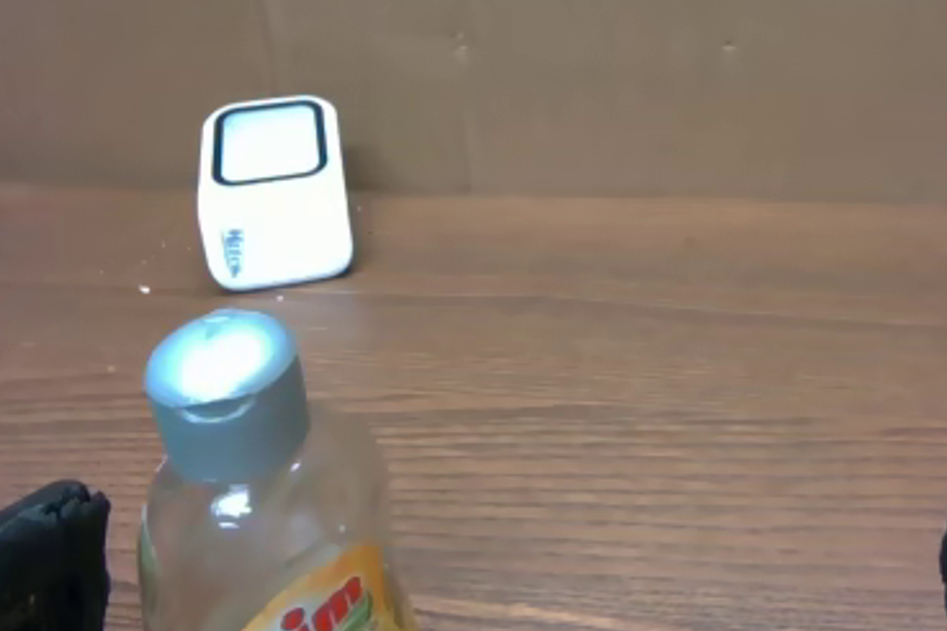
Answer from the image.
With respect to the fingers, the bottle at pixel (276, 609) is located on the left.
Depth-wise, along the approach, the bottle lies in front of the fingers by 5.8cm.
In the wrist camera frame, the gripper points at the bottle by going down.
